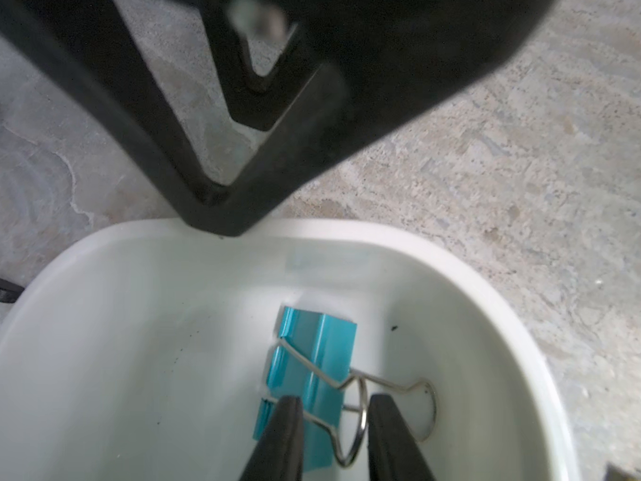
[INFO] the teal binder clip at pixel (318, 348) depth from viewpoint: 13.1 cm.
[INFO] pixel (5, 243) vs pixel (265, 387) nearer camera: Pixel (265, 387).
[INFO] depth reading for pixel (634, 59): 14.1 cm.
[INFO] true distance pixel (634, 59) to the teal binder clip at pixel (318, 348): 19.2 cm.
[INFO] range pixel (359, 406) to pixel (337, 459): 2.0 cm.
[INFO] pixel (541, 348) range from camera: 12.2 cm.
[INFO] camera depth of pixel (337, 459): 12.8 cm.
